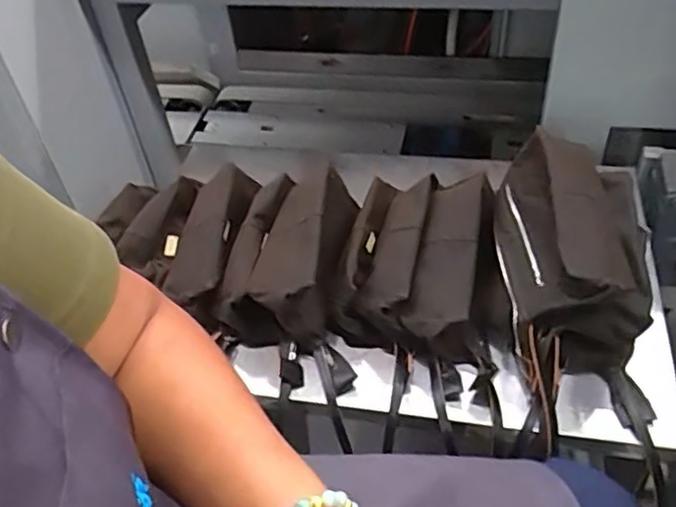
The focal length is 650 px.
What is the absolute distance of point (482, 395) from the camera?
27.23 inches

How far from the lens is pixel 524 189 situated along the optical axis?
75.3 centimetres

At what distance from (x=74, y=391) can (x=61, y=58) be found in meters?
1.035

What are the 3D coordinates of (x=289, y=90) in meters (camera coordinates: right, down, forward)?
(-0.122, -0.415, 1.647)

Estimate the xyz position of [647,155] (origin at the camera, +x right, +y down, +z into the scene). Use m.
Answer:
(0.490, -0.155, 1.023)

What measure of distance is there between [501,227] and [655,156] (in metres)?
0.409

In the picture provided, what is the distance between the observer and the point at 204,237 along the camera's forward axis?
83.6 cm

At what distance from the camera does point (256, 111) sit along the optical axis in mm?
1590

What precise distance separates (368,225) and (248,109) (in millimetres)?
893

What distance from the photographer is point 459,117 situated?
5.054 ft

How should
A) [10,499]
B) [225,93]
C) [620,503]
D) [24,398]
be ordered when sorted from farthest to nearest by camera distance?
[225,93] > [620,503] > [24,398] > [10,499]

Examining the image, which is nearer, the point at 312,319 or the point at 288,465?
the point at 288,465

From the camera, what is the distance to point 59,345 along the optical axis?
0.830ft

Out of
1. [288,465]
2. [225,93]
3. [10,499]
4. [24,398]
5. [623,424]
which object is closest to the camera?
[10,499]

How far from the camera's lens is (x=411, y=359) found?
72.2cm

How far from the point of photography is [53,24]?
43.30 inches

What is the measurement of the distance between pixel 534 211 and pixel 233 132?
979 millimetres

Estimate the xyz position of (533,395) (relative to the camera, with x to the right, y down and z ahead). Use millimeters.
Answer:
(207, 151, 685)

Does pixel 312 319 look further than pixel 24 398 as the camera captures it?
Yes

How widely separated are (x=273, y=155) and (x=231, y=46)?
2.243 ft

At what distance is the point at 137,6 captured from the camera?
1135 mm

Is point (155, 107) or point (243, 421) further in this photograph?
point (155, 107)

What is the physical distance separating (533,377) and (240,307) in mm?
337
